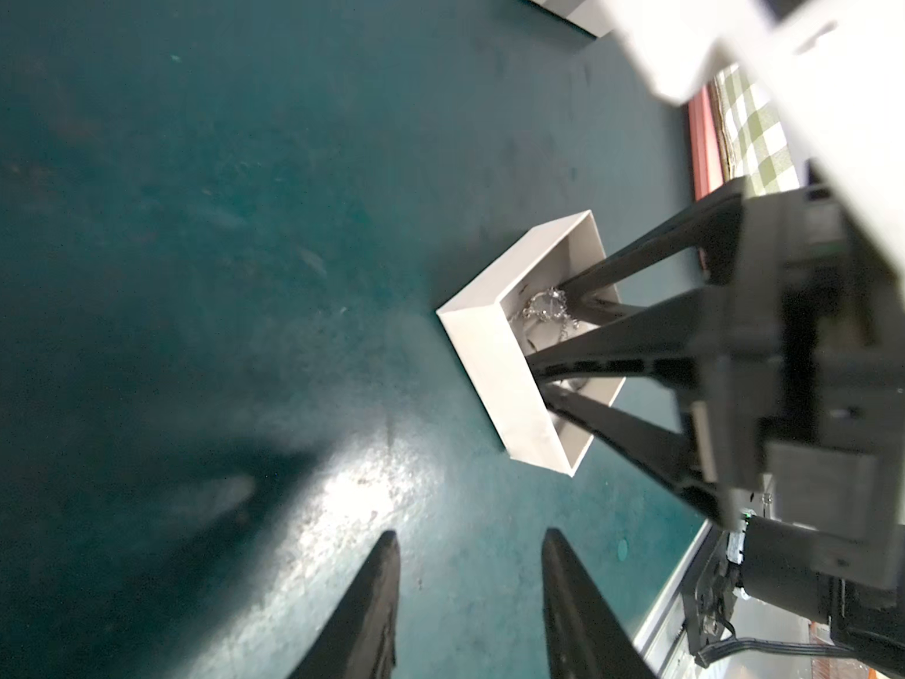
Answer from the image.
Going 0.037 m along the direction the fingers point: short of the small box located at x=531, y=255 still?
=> Yes
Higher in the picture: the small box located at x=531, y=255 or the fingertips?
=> In the picture, the small box located at x=531, y=255 appears higher than the fingertips.
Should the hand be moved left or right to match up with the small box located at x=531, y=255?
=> Horizontally, the small box located at x=531, y=255 is offset from the gripper to the right.
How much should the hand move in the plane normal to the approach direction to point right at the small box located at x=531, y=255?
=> The in-plane displacement from the gripper axis to the small box located at x=531, y=255 amounts to 0.024 m to the right and 0.045 m up.
